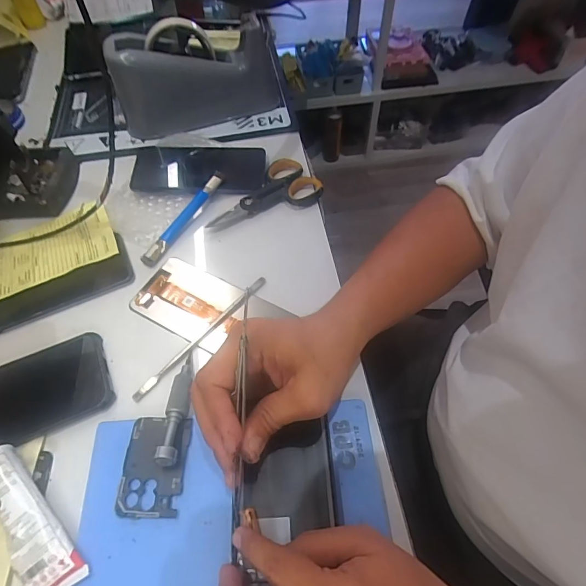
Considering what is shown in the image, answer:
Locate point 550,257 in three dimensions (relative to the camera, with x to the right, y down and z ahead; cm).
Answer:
(18.6, -2.5, 28.2)

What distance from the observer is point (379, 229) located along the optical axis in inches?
56.53

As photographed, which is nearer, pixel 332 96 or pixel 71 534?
pixel 71 534

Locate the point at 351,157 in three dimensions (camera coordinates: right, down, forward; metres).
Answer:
(0.236, -0.542, 1.567)

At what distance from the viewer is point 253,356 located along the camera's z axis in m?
0.261

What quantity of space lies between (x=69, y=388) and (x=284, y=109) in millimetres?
436

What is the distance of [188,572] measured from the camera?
269mm

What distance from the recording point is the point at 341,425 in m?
0.316

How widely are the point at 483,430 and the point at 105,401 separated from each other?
326 millimetres

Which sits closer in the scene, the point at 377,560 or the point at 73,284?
the point at 377,560

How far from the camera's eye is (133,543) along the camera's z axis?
0.910ft

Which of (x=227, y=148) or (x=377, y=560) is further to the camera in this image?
(x=227, y=148)

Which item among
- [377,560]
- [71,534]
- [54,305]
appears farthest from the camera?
[54,305]

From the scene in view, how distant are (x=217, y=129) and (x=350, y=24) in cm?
113.9

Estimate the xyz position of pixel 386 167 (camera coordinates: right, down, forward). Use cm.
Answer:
(37.9, -50.7, 157.9)

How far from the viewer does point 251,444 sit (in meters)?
0.262

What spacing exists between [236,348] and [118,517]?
0.511 ft

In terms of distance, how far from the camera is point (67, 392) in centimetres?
33.4

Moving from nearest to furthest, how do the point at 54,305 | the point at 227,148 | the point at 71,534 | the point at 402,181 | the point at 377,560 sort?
1. the point at 377,560
2. the point at 71,534
3. the point at 54,305
4. the point at 227,148
5. the point at 402,181

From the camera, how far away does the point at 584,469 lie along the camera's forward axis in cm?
26.1

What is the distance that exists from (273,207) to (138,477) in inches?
11.69

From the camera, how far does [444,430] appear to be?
0.386 m
